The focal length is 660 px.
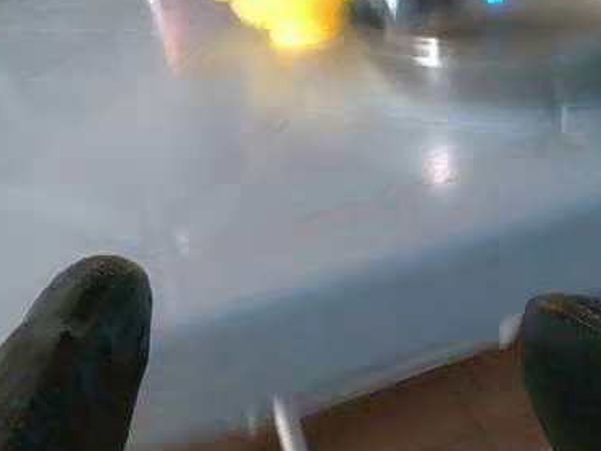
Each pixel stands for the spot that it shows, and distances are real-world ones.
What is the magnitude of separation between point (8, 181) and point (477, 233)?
22.1 cm

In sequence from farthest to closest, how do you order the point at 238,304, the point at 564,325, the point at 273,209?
1. the point at 273,209
2. the point at 238,304
3. the point at 564,325

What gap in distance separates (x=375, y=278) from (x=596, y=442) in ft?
0.397

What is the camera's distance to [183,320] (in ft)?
0.646

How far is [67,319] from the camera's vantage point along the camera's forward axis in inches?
3.08

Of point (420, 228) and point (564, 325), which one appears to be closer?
point (564, 325)

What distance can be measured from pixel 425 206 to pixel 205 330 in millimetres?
88

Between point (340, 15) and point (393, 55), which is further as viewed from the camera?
point (340, 15)

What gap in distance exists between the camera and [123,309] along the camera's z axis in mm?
91

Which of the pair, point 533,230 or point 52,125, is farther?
point 52,125

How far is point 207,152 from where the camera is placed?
0.973ft

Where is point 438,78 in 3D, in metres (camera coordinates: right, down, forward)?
(0.052, -0.055, 0.249)

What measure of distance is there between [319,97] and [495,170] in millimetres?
112

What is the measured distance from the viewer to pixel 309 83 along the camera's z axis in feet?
1.119

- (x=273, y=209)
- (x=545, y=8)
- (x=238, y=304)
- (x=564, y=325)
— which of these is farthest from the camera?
(x=545, y=8)

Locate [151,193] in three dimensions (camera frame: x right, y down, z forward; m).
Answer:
(-0.062, -0.013, 0.272)

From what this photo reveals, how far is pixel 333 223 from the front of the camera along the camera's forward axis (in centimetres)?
22.8

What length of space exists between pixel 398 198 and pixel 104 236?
0.364 ft

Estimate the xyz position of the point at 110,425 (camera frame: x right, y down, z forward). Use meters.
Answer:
(-0.025, 0.026, 0.083)

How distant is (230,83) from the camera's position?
367mm

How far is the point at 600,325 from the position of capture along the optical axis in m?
0.083

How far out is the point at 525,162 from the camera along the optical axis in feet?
0.788

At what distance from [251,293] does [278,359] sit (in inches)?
0.89
